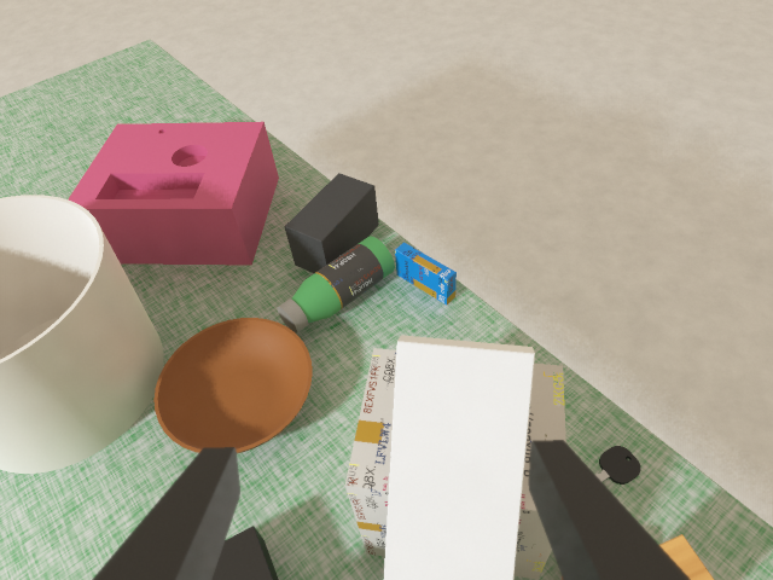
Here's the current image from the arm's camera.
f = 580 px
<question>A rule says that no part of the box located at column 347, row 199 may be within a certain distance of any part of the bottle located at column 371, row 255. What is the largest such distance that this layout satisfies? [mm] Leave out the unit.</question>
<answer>4</answer>
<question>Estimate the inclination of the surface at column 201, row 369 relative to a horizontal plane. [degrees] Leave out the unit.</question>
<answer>37</answer>
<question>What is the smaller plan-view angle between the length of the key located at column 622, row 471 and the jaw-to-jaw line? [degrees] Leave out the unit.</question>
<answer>28</answer>
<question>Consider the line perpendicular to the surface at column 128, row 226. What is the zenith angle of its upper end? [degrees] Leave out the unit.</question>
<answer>90</answer>
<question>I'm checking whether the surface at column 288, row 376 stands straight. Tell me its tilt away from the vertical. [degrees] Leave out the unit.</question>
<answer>60</answer>
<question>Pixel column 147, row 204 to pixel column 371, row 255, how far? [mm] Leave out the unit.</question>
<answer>225</answer>
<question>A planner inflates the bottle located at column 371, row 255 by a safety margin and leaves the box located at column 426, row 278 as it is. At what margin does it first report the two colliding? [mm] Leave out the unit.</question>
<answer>5</answer>
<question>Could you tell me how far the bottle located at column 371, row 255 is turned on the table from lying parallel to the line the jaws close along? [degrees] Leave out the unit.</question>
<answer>41</answer>
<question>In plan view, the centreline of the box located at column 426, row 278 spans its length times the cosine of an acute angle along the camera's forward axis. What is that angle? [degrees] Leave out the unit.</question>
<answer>44</answer>
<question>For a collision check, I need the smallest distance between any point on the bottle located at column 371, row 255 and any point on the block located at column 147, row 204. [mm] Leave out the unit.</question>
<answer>83</answer>
